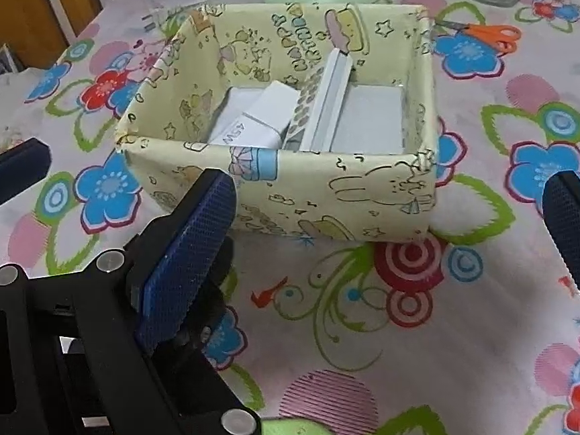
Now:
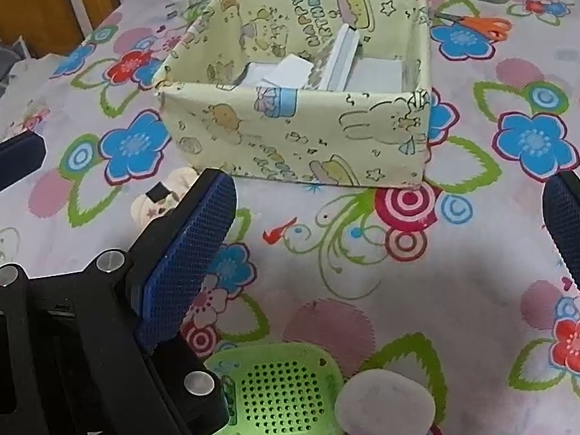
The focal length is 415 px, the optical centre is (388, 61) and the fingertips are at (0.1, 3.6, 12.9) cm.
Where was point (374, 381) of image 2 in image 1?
out of view
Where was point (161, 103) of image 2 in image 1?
[126, 159]
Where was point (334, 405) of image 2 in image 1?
out of view
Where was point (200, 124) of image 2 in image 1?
[172, 181]
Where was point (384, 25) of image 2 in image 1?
[381, 48]
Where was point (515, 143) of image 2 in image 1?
[529, 180]
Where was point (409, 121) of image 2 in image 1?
[412, 185]
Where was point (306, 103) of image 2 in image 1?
[289, 167]
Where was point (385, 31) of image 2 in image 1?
[382, 54]
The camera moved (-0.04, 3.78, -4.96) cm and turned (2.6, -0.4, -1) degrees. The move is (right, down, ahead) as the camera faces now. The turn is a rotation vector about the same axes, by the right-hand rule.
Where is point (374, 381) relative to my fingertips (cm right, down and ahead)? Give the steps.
Match in image 1: out of view, so can't triangulate
Estimated depth ≈ 17.4 cm
Right of the camera ≈ -0.8 cm
Down from the camera ≈ 17.2 cm
Offset = (right, down, depth) − fingertips = (-0.8, 17.2, 17.4) − (0.1, 3.6, 12.9) = (-0.9, 13.6, 4.5) cm
Would the fingertips close on that exact spot? no
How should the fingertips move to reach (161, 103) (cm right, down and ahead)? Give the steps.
Match in image 1: (126, 159)
Lens distortion: too large to triangulate
Estimated depth ≈ 26.2 cm
Right of the camera ≈ -16.1 cm
Down from the camera ≈ 2.9 cm
Offset = (right, down, depth) − fingertips = (-16.1, 2.9, 26.2) − (0.1, 3.6, 12.9) = (-16.2, -0.7, 13.3) cm
Would the fingertips close on that exact spot? no
